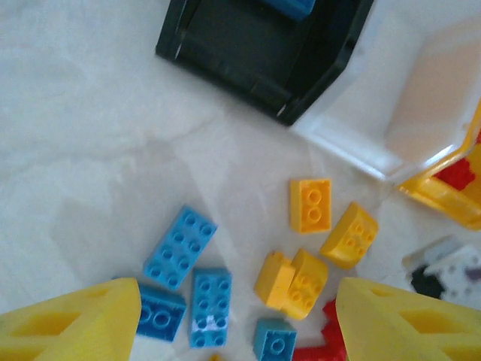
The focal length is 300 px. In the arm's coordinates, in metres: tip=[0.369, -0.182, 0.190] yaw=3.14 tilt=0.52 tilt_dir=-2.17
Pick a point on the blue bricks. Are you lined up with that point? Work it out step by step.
Blue bricks: pixel (178, 246)
Spot straight below the gripper: (179, 220)
Error right in the picture ≈ -0.002 m
Error up in the picture ≈ -0.020 m
Picture right, in the arm's axes = (cos(yaw), sin(yaw)) = (cos(3.14), sin(3.14)) = (-1.000, 0.002)
Picture up, in the arm's axes = (-sin(yaw), cos(yaw)) = (-0.002, -1.000)
Move = error right * picture right + error up * picture up = -0.002 * (-1.000, 0.002) + (-0.020) * (-0.002, -1.000) = (0.002, 0.020) m
Goal = tip + move = (0.369, -0.182) + (0.002, 0.020) = (0.371, -0.162) m
Length of the move = sqrt(0.002^2 + 0.020^2) = 0.02010 m
Lined up (within 0.02 m)? 0.02010 >= 0.02, so no
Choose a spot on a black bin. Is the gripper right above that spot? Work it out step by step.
Black bin: pixel (247, 59)
Spot straight below the gripper: (179, 220)
Error right in the picture ≈ 0.062 m
Error up in the picture ≈ 0.137 m
Picture right, in the arm's axes = (cos(yaw), sin(yaw)) = (cos(3.14), sin(3.14)) = (-1.000, 0.002)
Picture up, in the arm's axes = (-sin(yaw), cos(yaw)) = (-0.002, -1.000)
Move = error right * picture right + error up * picture up = 0.062 * (-1.000, 0.002) + 0.137 * (-0.002, -1.000) = (-0.062, -0.137) m
Goal = tip + move = (0.369, -0.182) + (-0.062, -0.137) = (0.307, -0.319) m
Length of the move = sqrt((-0.062)^2 + (-0.137)^2) = 0.150 m
Lined up (within 0.02 m)? 0.150 >= 0.02, so no
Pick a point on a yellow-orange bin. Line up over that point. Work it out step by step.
Yellow-orange bin: pixel (443, 199)
Spot straight below the gripper: (179, 220)
Error right in the picture ≈ 0.251 m
Error up in the picture ≈ 0.009 m
Picture right, in the arm's axes = (cos(yaw), sin(yaw)) = (cos(3.14), sin(3.14)) = (-1.000, 0.002)
Picture up, in the arm's axes = (-sin(yaw), cos(yaw)) = (-0.002, -1.000)
Move = error right * picture right + error up * picture up = 0.251 * (-1.000, 0.002) + 0.009 * (-0.002, -1.000) = (-0.251, -0.008) m
Goal = tip + move = (0.369, -0.182) + (-0.251, -0.008) = (0.118, -0.190) m
Length of the move = sqrt((-0.251)^2 + (-0.008)^2) = 0.251 m
Lined up already (within 0.02 m)? 0.251 >= 0.02, so no
